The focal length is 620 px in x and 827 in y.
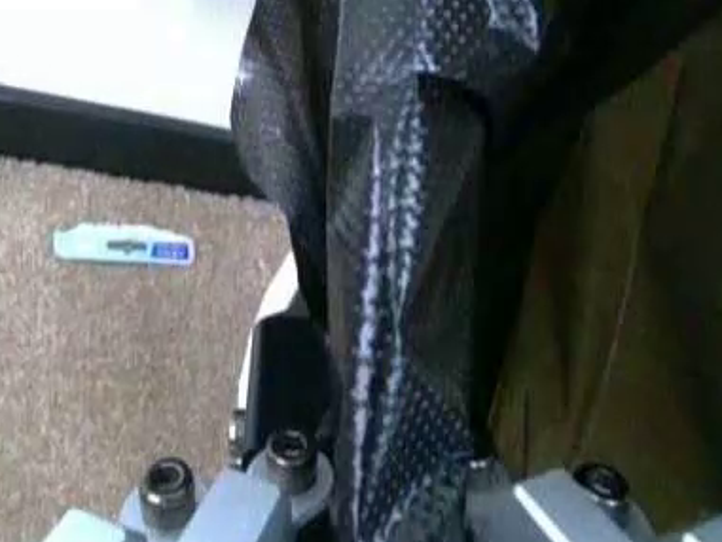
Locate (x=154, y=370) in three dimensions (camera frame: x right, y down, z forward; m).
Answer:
(-0.148, 0.054, 0.423)

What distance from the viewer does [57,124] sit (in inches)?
16.90

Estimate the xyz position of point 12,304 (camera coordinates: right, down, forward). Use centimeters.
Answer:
(-23.9, 1.7, 39.2)

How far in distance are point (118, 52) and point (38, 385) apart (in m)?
0.181

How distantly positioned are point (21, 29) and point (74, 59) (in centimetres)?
3.7

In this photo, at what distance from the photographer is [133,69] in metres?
0.426

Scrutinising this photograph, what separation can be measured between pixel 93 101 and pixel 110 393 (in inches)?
6.42

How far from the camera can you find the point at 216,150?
49.1 centimetres

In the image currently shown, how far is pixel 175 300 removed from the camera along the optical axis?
455 millimetres

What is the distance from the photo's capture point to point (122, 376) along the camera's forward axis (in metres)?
0.410

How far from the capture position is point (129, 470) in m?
0.386

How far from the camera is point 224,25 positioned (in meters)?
0.426

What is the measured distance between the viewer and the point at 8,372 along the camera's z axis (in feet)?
1.223

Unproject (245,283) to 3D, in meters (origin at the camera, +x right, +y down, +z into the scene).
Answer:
(-0.095, 0.009, 0.495)

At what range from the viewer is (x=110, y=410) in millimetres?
396
